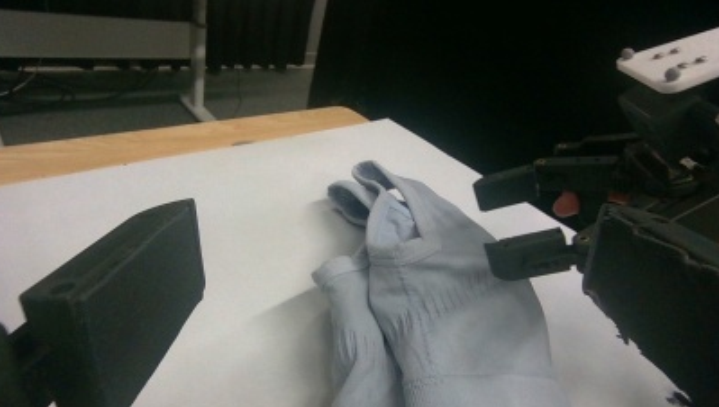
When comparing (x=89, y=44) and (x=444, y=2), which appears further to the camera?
(x=89, y=44)

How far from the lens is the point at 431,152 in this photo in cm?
58.2

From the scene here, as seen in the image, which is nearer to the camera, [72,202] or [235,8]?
[72,202]

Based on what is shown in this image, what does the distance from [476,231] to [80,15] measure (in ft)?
5.670

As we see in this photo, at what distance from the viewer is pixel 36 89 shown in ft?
5.342

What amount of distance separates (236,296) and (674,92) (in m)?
0.286

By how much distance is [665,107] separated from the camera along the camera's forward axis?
188 mm

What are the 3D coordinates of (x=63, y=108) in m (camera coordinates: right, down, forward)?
(-1.198, -0.384, 1.563)

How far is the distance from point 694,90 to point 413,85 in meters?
1.020

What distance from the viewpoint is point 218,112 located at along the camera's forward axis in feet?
6.262

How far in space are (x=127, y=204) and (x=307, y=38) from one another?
2476 mm

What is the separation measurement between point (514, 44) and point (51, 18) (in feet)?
5.047

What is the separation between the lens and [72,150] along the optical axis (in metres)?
0.405

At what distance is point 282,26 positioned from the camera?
2.358 metres

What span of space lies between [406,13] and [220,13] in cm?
133.5

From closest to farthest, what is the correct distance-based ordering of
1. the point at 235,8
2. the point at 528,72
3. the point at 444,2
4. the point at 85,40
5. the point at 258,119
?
1. the point at 258,119
2. the point at 528,72
3. the point at 444,2
4. the point at 85,40
5. the point at 235,8

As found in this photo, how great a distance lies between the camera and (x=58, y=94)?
1.641 meters

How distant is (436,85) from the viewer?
1078mm

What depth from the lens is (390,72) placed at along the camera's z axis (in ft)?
4.077

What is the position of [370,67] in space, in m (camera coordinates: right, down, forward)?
(0.036, -0.460, 1.322)

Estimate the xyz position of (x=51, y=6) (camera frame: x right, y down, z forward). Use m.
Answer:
(-1.125, -0.721, 1.408)

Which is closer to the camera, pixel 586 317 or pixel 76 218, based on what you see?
pixel 76 218

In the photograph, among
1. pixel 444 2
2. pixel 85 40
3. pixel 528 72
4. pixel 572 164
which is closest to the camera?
pixel 572 164
